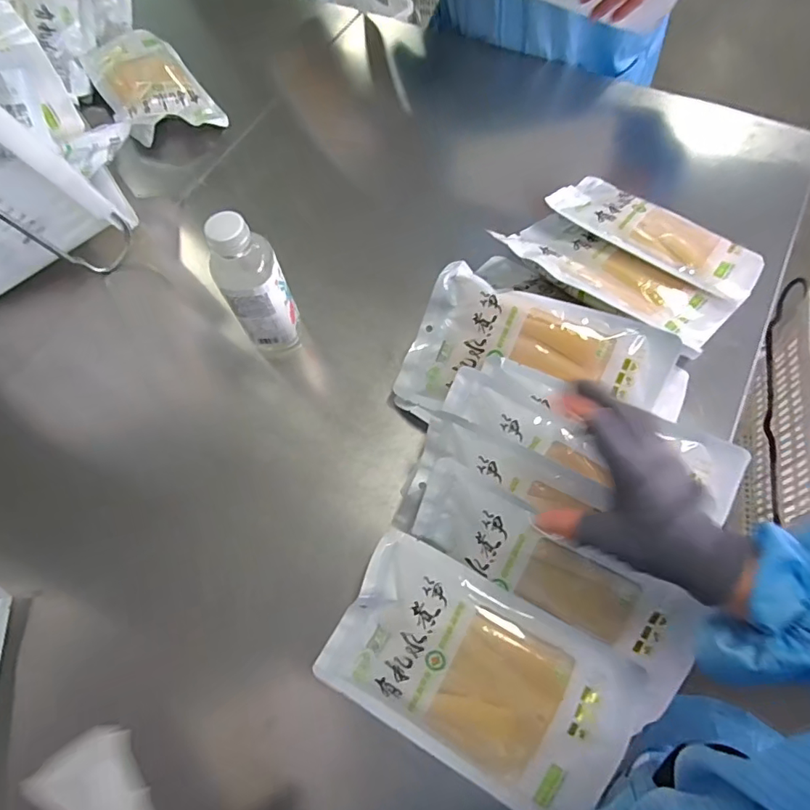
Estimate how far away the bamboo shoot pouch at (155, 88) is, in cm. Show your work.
Edges: (143, 29), (222, 128)
Real size ≈ 20.8 cm
Size in the image = √((222 − 143)² + (128 − 29)²) = 127 px
Focal length ≈ 510 px
Distance = focal length × real size ÷ size in the image = 510 × 20.8 ÷ 127 = 83.5 cm
